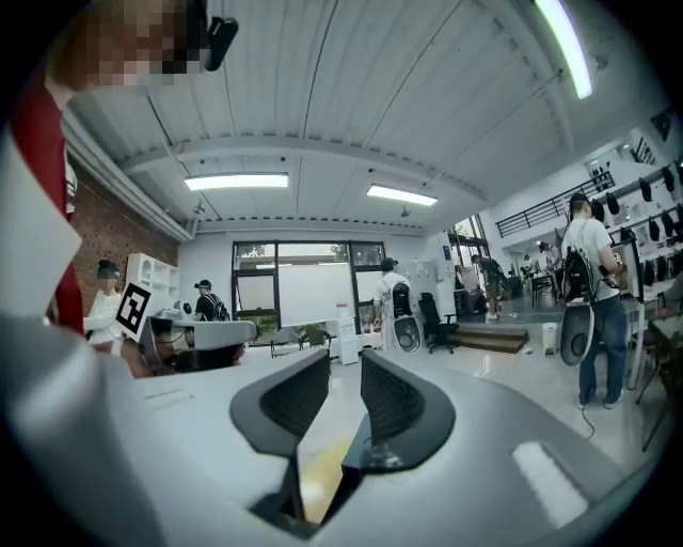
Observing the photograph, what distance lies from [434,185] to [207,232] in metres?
4.301

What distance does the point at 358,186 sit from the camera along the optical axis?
2288mm

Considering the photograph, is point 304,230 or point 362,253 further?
point 362,253

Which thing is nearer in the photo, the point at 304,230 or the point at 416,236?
the point at 304,230

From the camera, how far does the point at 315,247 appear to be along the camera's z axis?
3502 millimetres

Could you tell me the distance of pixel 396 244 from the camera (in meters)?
3.901

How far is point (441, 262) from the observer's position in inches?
157.05

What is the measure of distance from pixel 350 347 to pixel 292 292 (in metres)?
1.565

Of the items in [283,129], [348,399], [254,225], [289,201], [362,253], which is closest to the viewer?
[283,129]

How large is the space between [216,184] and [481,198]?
405.3cm

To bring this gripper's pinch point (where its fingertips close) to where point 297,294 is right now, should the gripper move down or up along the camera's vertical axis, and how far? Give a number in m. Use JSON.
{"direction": "down", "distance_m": 0.450}

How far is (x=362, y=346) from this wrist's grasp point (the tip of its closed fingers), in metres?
3.202

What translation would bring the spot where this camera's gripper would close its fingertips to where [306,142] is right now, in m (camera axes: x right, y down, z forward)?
(-0.369, -1.363, 1.271)

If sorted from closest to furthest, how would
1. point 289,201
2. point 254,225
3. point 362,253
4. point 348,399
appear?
point 348,399 < point 289,201 < point 254,225 < point 362,253

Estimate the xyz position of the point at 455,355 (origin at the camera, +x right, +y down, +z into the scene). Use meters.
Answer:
(1.844, 1.410, 2.146)

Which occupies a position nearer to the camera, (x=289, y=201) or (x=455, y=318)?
(x=289, y=201)

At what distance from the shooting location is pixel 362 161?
5.247 ft

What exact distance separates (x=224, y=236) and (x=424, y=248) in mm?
4832

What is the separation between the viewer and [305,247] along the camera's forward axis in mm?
3438

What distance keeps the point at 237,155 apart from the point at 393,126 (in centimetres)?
173.5

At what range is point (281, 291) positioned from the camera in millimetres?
3109

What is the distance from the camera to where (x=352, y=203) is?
2.766 meters

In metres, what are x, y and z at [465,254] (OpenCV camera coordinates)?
(3.729, -0.456, 4.182)

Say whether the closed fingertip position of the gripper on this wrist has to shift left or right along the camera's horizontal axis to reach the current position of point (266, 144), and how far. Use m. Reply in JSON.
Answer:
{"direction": "left", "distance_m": 0.748}

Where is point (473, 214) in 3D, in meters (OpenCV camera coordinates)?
(2.633, -1.127, 2.631)

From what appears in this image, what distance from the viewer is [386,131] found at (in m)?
1.363

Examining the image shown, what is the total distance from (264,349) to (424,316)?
3.122 m
